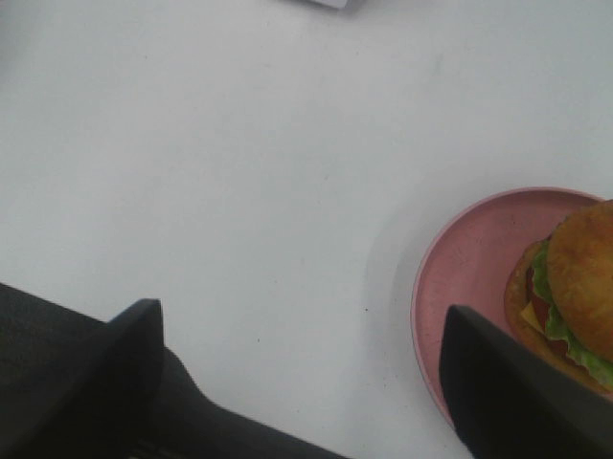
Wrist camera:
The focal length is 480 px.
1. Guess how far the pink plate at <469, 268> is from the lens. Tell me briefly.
Close to 36 cm.
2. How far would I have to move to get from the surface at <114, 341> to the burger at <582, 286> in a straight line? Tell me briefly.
Roughly 27 cm.
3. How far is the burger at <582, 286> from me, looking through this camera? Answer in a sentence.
The burger at <582, 286> sits about 28 cm away.
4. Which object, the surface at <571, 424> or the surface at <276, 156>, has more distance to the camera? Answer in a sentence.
The surface at <276, 156>, it's more distant.
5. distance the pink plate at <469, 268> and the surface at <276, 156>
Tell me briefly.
roughly 18 cm
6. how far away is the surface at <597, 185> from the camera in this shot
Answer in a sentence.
The surface at <597, 185> sits about 39 cm away.
